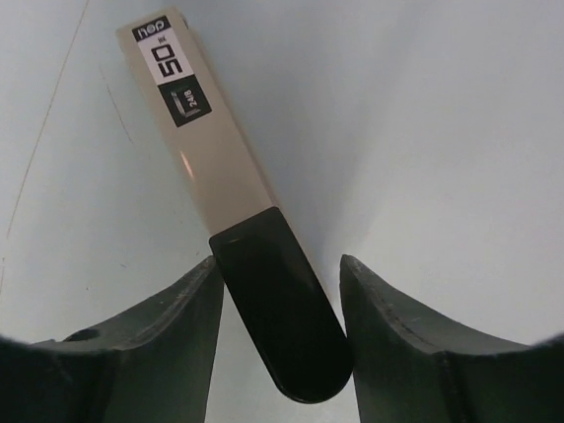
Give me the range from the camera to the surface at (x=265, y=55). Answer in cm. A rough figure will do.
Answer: 18 cm or so.
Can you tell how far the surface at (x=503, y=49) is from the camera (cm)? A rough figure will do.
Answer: Somewhere near 19 cm.
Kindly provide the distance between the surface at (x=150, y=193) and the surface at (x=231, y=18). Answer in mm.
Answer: Just about 89 mm.
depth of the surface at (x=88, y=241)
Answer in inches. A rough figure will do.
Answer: Roughly 7 in from the viewpoint.
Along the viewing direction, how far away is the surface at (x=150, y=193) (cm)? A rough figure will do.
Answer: Somewhere near 18 cm.
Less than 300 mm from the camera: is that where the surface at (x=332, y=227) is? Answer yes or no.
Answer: Yes.
